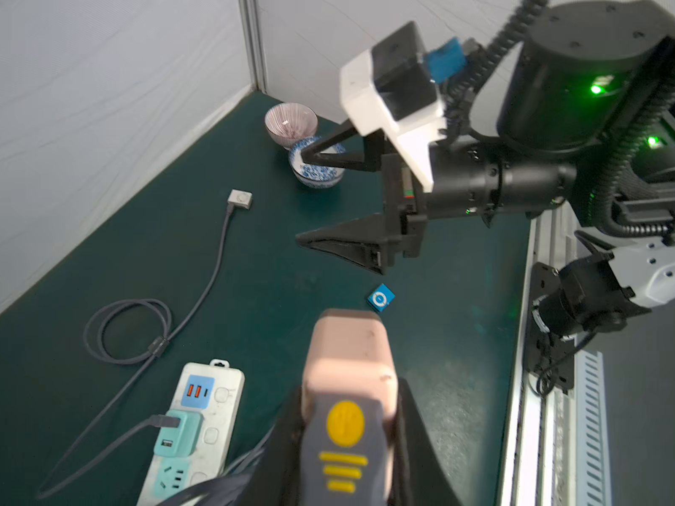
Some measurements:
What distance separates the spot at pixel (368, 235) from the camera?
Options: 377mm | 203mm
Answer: 203mm
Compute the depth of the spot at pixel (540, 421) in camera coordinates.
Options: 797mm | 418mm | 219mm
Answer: 418mm
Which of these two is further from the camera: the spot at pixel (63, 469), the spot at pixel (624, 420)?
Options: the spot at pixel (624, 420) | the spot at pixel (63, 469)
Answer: the spot at pixel (624, 420)
